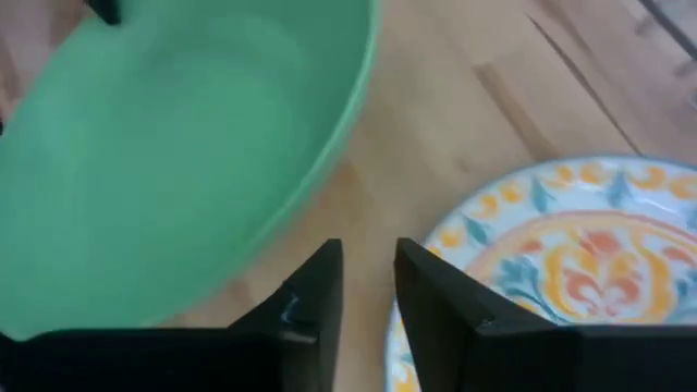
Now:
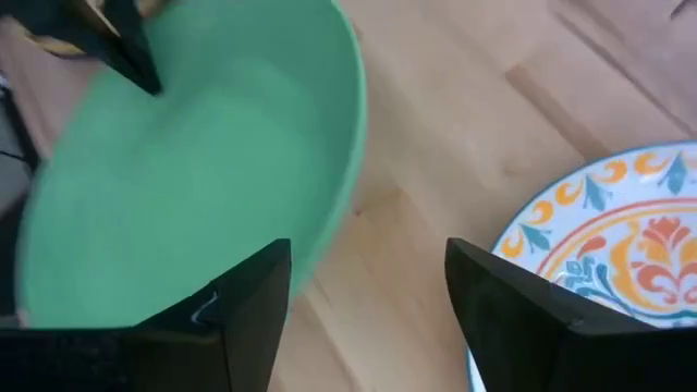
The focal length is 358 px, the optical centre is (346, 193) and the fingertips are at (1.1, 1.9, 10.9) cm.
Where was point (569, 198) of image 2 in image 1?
[513, 196]
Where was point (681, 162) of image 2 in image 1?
[623, 177]
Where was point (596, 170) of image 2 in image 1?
[544, 171]
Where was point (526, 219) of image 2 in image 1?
[469, 210]
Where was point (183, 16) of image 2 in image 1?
out of view
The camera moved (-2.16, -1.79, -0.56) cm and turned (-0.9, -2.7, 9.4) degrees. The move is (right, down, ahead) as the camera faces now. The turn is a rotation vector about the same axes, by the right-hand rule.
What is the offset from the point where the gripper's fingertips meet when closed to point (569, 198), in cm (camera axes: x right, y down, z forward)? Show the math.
In image 1: (513, 196)
Lens distortion: small
With the camera's turn undone = (513, 196) rotated by (0.9, 2.7, -9.4) degrees = (532, 161)
Shift in x = 532 − 569 = -37 px
Pixels from centre = 532 − 346 = 186 px
Depth = (focal length × move right − pixels from centre × move ahead) / shift = (358 × (-2.16) − 186 × (-0.56)) / (-37) = (-773.28 − (-104.16)) / (-37) = -669.12 / (-37) = 18.1 cm
Right of the camera = (x − centre x) × depth / focal length = (569 − 346) × 18.1 / 358 = 11.3 cm
Down from the camera = (y − centre y) × depth / focal length = (198 − 193) × 18.1 / 358 = 0.3 cm
From the fingertips = (right, down, depth) − fingertips = (11.3, 0.3, 18.1) − (1.1, 1.9, 10.9) = (10.2, -1.6, 7.2) cm
Would closing now pinch that exact spot? no
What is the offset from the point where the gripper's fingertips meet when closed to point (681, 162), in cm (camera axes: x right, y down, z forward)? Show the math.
In image 1: (623, 177)
Lens distortion: small
With the camera's turn undone = (623, 177) rotated by (0.9, 2.7, -9.4) degrees = (644, 122)
Shift in y = 122 − 162 = -40 px
Pixels from centre = 122 − 193 = -71 px
Depth = (focal length × move down − pixels from centre × move ahead) / shift = (358 × (-1.79) − (-71) × (-0.56)) / (-40) = (-640.82 − 39.76) / (-40) = -680.58 / (-40) = 17.0 cm
Right of the camera ≈ 16.1 cm
Down from the camera ≈ -1.5 cm
From the fingertips = (right, down, depth) − fingertips = (16.1, -1.5, 17.0) − (1.1, 1.9, 10.9) = (15.0, -3.4, 6.1) cm
Would closing now pinch that exact spot? no
